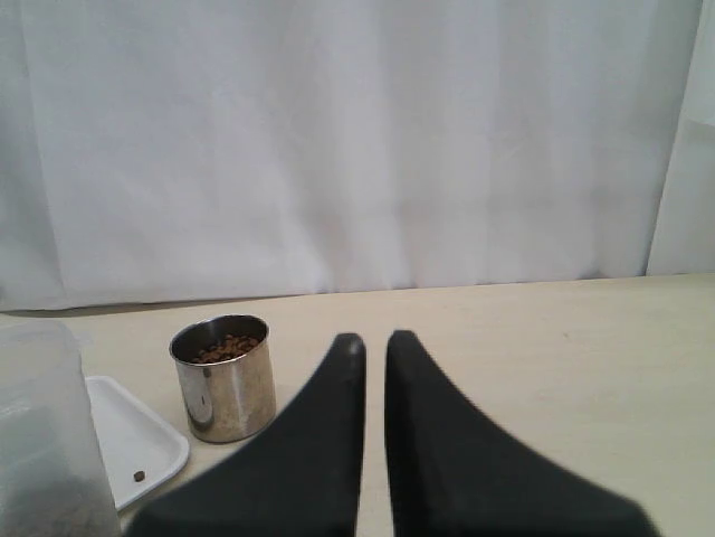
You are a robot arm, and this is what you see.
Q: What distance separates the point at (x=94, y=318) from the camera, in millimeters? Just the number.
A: 718
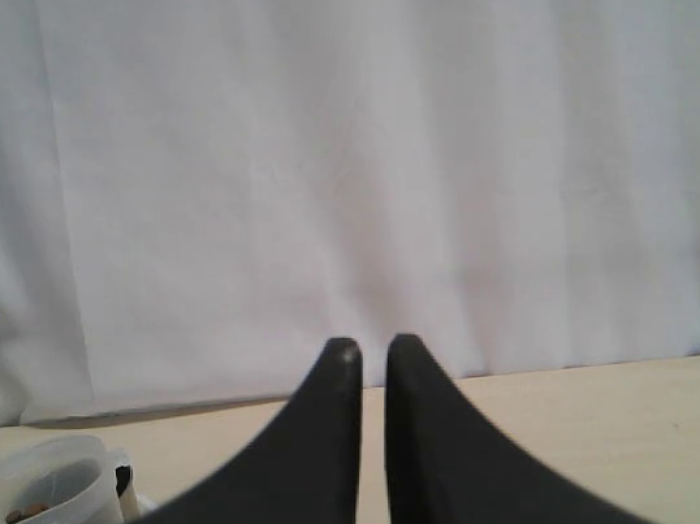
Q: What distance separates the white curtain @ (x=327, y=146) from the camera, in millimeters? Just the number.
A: 652
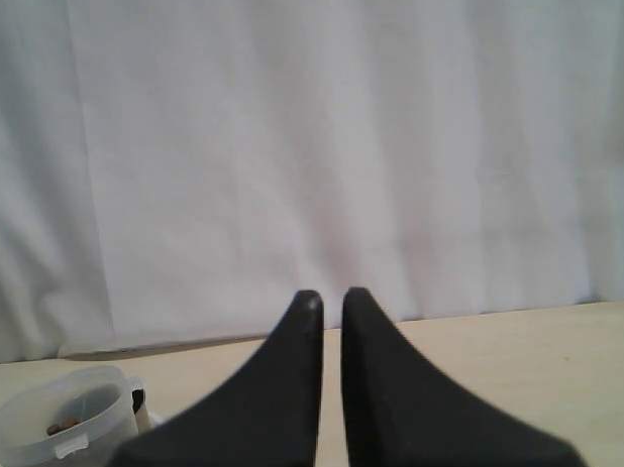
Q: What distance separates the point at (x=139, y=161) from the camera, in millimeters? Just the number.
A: 668
